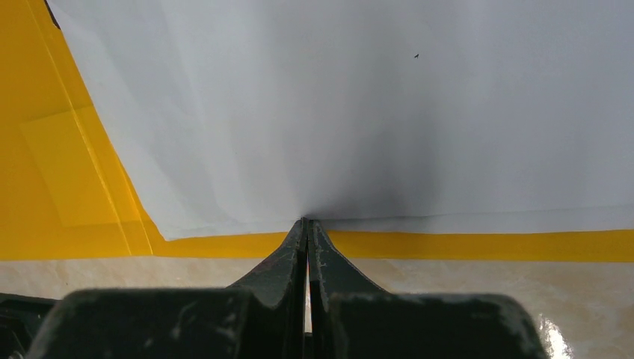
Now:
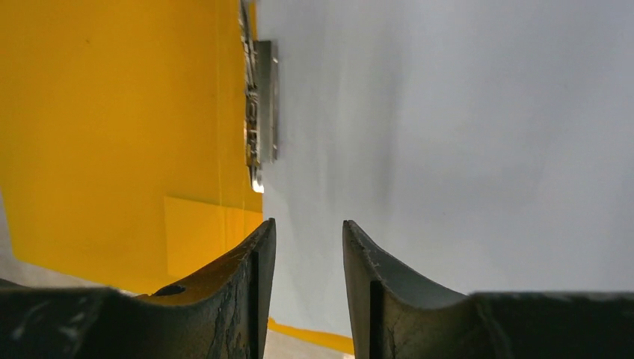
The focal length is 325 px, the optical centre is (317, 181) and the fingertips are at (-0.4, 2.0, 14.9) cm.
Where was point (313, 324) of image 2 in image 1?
[212, 226]
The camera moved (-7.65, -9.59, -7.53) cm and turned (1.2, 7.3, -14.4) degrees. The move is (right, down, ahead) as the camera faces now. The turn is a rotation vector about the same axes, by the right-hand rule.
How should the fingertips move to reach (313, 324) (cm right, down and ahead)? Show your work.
Same point in image 1: (212, 226)
Lens distortion: small
With the camera's turn undone = (212, 226) rotated by (-1.2, -7.3, 14.4) degrees = (155, 201)
Disparity in x = 155 - 313 = -158 px
Pixels from centre = 155 - 317 = -162 px
Depth = (focal length * move right - pixels from centre * move ahead) / disparity = (325 * (-7.65) - (-162) * (-7.53)) / (-158) = (-2486.25 - 1219.86) / (-158) = -3706.11 / (-158) = 23.5 cm
Right of the camera = (x - centre x) * depth / focal length = (313 - 317) * 23.5 / 325 = -0.3 cm
Down from the camera = (y - centre y) * depth / focal length = (324 - 181) * 23.5 / 325 = 10.3 cm
Offset = (right, down, depth) - fingertips = (-0.3, 10.3, 23.5) - (-0.4, 2.0, 14.9) = (0.1, 8.3, 8.6) cm
Between the fingers? no
